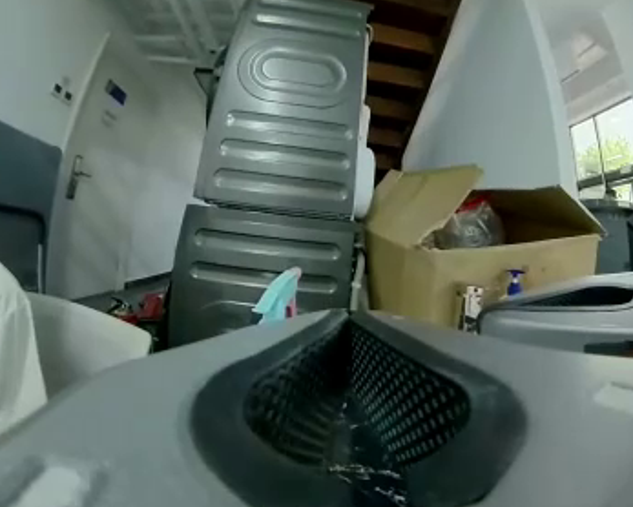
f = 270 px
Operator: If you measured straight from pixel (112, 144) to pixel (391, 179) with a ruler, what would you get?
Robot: 7.7 ft
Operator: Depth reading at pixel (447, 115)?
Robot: 5.3 ft
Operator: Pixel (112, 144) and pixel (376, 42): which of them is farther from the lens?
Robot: pixel (112, 144)
